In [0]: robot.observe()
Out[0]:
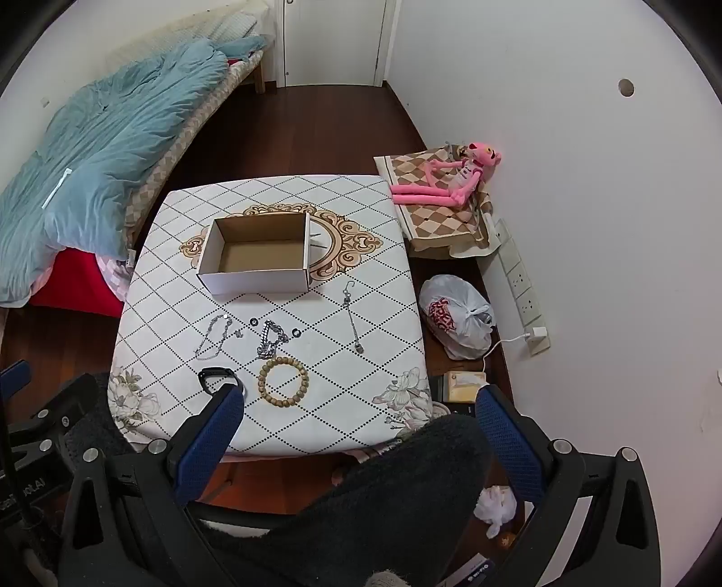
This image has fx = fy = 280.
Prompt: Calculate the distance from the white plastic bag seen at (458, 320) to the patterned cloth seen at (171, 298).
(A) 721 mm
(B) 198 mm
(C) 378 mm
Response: (A) 721 mm

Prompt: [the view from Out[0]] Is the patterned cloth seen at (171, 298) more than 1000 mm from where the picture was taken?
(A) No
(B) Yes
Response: (A) No

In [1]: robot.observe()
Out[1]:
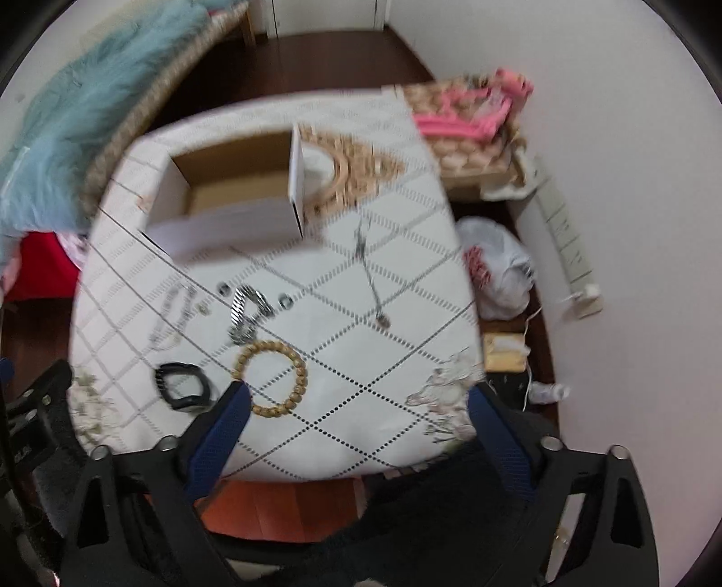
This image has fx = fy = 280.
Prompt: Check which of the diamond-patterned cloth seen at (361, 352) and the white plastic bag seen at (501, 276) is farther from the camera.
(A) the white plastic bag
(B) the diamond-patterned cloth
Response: (A) the white plastic bag

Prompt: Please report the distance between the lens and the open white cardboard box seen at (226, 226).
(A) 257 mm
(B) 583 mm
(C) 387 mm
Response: (A) 257 mm

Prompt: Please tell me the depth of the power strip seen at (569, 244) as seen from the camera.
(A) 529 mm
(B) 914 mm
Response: (A) 529 mm

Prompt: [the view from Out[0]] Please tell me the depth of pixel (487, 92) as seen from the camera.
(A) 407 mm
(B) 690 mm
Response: (B) 690 mm

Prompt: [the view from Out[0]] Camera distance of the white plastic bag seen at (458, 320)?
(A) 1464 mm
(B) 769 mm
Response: (B) 769 mm

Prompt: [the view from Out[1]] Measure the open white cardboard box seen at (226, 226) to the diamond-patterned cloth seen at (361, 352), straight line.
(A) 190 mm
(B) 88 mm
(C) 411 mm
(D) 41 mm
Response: (A) 190 mm

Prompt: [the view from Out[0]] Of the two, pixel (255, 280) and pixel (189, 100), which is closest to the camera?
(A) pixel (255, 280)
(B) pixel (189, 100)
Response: (A) pixel (255, 280)

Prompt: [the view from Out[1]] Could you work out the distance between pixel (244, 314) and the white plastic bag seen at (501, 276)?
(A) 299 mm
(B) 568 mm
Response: (B) 568 mm

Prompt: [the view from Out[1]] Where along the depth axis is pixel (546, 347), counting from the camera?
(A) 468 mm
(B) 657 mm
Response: (B) 657 mm

